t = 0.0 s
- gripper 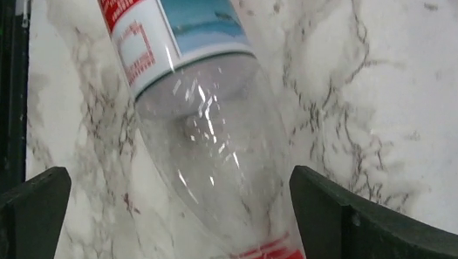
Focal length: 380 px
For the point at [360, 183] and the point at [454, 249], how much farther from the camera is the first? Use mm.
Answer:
119
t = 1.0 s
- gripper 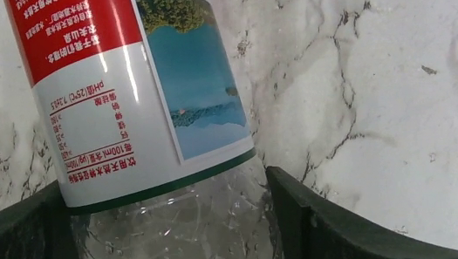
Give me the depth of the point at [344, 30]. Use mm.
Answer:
157
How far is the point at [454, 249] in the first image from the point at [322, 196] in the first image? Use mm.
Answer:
48
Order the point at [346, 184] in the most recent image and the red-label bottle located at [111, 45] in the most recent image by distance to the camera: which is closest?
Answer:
red-label bottle located at [111, 45] in the most recent image
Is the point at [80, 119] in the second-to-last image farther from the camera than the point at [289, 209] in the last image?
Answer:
yes
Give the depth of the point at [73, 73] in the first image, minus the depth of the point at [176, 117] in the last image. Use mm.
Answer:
139
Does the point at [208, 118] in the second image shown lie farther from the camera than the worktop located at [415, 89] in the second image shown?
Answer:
no
